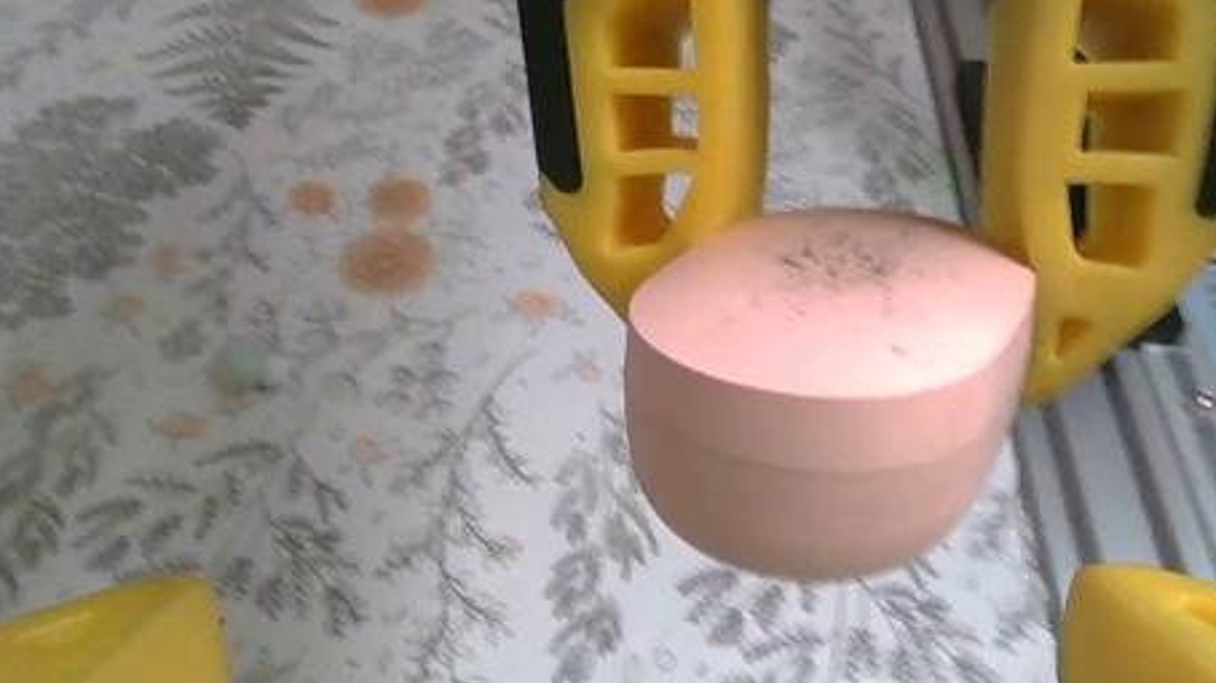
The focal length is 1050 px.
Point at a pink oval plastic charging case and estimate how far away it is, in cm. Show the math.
Position in the image: (823, 362)
Edge pixels: (626, 376), (1016, 411)
Apparent size = √((1016 − 626)² + (411 − 376)²) = 392 px
Real size ≈ 4.1 cm
Depth = focal length × real size / apparent size = 1050 × 4.1 / 392 = 11.0 cm
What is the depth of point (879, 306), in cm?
10.9
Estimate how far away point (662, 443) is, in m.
0.11
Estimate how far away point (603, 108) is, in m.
0.13
